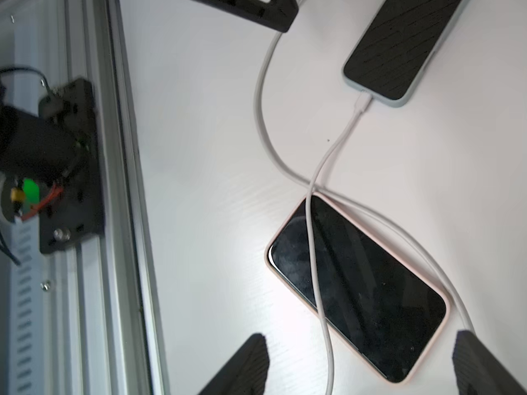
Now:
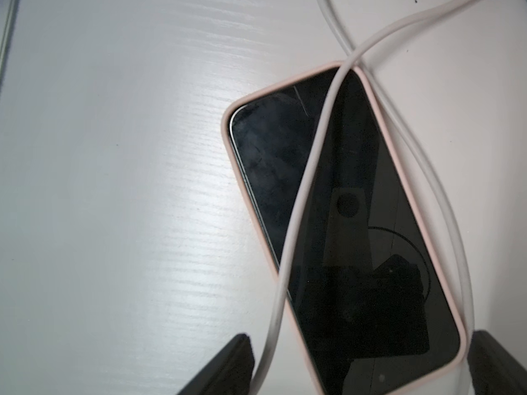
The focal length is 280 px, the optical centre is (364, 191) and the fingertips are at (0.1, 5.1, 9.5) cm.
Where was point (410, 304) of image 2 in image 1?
[404, 296]
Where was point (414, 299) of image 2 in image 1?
[404, 293]
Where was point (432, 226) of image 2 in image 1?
[398, 247]
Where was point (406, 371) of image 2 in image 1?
[423, 337]
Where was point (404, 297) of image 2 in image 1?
[400, 295]
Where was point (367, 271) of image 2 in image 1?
[371, 292]
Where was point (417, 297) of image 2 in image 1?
[407, 291]
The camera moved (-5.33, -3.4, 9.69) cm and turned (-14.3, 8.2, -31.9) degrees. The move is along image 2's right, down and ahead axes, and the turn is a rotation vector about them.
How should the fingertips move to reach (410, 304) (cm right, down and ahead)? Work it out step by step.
Same point in image 1: (404, 296)
Lens distortion: small
Corrected for the turn = (404, 296) rotated by (14.3, -8.2, 31.9) degrees = (325, 219)
Parallax in x = 325 − 410 = -85 px
Pixels from centre = 325 − 364 = -39 px
Depth = (focal length × move right − pixels from centre × move ahead) / parallax = (280 × (-5.33) − (-39) × 9.69) / (-85) = (-1492.4 − (-377.91)) / (-85) = -1114.49 / (-85) = 13.1 cm
Right of the camera ≈ 2.2 cm
Down from the camera ≈ 4.9 cm
Offset = (right, down, depth) − fingertips = (2.2, 4.9, 13.1) − (0.1, 5.1, 9.5) = (2.1, -0.2, 3.6) cm
Would closing now pinch that exact spot? no
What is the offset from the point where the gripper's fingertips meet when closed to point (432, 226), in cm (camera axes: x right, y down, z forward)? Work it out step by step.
Same point in image 1: (398, 247)
Lens distortion: small
Corrected for the turn = (398, 247) rotated by (14.3, -8.2, 31.9) degrees = (344, 178)
Parallax in x = 344 − 432 = -88 px
Pixels from centre = 344 − 364 = -20 px
Depth = (focal length × move right − pixels from centre × move ahead) / parallax = (280 × (-5.33) − (-20) × 9.69) / (-88) = (-1492.4 − (-193.8)) / (-88) = -1298.6 / (-88) = 14.8 cm
Right of the camera ≈ 3.6 cm
Down from the camera ≈ 1.7 cm
Offset = (right, down, depth) − fingertips = (3.6, 1.7, 14.8) − (0.1, 5.1, 9.5) = (3.5, -3.4, 5.3) cm
Would closing now pinch that exact spot? no
